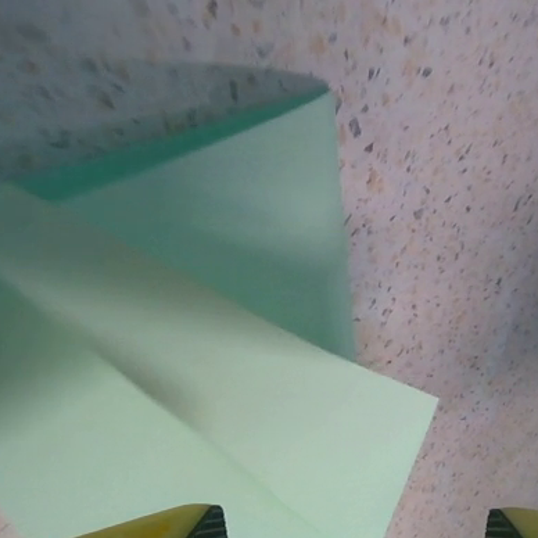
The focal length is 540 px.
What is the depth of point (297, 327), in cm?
14.4
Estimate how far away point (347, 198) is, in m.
0.14
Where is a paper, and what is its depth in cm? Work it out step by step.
Pixel: (96, 433)
Edges: (69, 530), (194, 281)
Apparent size = √((194 − 69)² + (530 − 281)²) = 279 px
Physical size ≈ 6.1 cm
Distance from the camera = focal length × physical size / apparent size = 540 × 6.1 / 279 = 11.8 cm
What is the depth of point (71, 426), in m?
0.11
